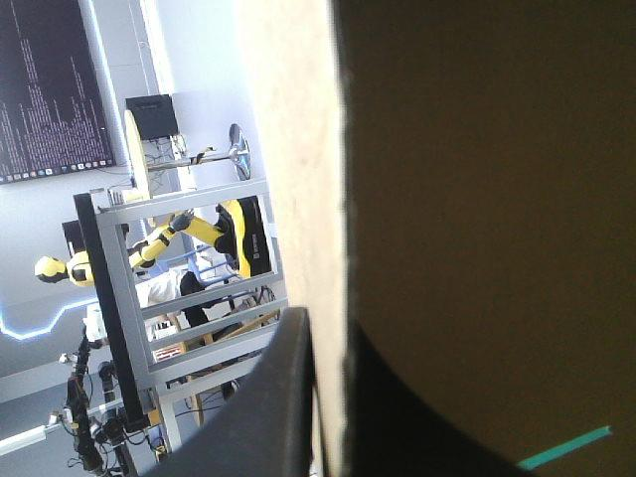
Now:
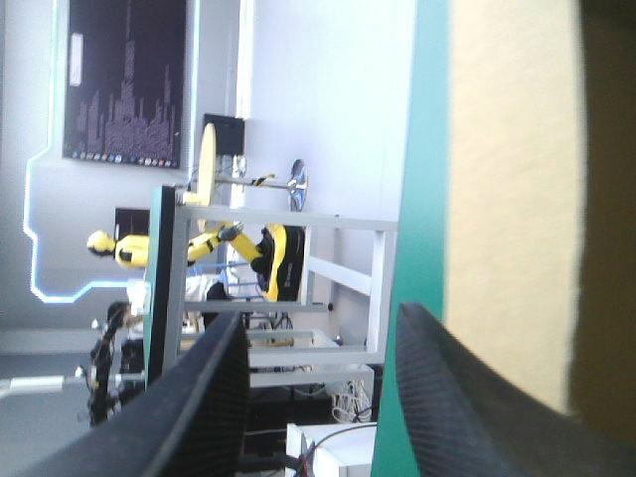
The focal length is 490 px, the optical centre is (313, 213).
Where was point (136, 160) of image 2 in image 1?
[68, 168]
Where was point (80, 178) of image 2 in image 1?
[13, 199]
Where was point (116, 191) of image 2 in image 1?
[57, 206]
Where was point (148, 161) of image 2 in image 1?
[81, 165]
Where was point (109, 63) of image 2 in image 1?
[7, 69]
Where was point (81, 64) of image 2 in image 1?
out of view
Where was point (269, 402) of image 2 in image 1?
hidden
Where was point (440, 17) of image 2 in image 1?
out of view
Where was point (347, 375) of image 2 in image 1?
hidden
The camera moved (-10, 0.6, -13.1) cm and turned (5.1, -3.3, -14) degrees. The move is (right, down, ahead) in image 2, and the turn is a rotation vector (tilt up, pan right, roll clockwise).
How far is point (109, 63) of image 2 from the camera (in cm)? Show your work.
Same point in image 1: (7, 69)
Lens distortion: small
Corrected for the turn = (7, 69) rotated by (-5.1, 3.3, 14) degrees = (88, 57)
Shift in x = 88 − 109 = -21 px
Pixels from centre = 88 − 313 = -225 px
Depth = (focal length × move right − pixels from centre × move ahead) ÷ shift = (490 × (-10) − (-225) × (-13.1)) ÷ (-21) = (-4900 − 2947.5) ÷ (-21) = -7847.5 ÷ (-21) = 373.7 cm
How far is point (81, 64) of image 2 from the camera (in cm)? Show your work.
Same point in image 1: out of view, so can't triangulate
Depth by eye ≈ 371.1 cm
